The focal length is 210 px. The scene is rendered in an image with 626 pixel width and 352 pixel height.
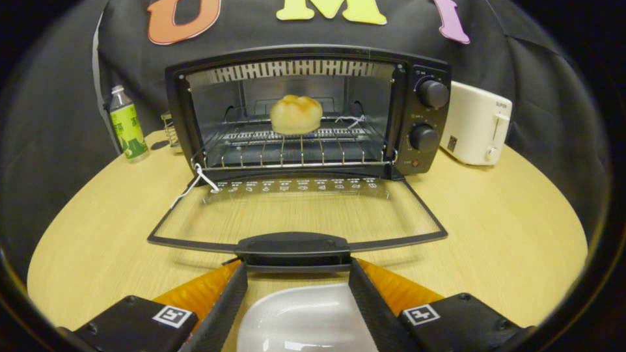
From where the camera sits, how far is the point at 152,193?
26.7cm

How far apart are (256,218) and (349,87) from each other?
34.7cm

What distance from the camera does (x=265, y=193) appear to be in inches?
10.57

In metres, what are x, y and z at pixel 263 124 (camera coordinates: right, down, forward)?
(-0.096, -0.116, 0.398)

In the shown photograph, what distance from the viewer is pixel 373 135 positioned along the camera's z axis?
0.984 ft

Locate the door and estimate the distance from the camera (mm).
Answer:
[293,220], 225 mm

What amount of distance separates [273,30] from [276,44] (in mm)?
60

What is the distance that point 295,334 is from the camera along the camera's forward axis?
10.8cm

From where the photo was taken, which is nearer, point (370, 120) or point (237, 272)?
point (237, 272)

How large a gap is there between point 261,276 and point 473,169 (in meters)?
0.414

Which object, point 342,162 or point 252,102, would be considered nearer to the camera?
point 342,162

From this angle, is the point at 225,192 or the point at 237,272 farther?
the point at 225,192

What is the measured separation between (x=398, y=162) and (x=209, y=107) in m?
0.267

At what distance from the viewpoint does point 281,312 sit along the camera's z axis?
12.5 cm

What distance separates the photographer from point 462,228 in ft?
0.668

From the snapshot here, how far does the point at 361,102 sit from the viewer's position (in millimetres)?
356

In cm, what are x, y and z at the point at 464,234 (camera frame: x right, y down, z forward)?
(18.1, 7.5, 19.4)

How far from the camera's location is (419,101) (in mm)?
210

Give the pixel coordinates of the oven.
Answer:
(424, 117)
